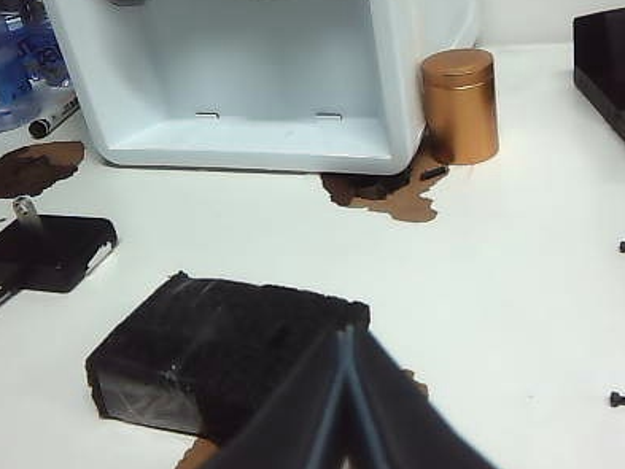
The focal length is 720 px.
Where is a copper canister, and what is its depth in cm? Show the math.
Location: (458, 94)
Opposite edges: (455, 49), (463, 162)
Apparent size = √((463 − 455)² + (162 − 49)²) = 113 px
Physical size ≈ 7.3 cm
Depth = focal length × physical size / apparent size = 720 × 7.3 / 113 = 46.5 cm
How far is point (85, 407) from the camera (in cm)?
33.6
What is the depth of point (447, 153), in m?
0.473
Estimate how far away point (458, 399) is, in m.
0.306
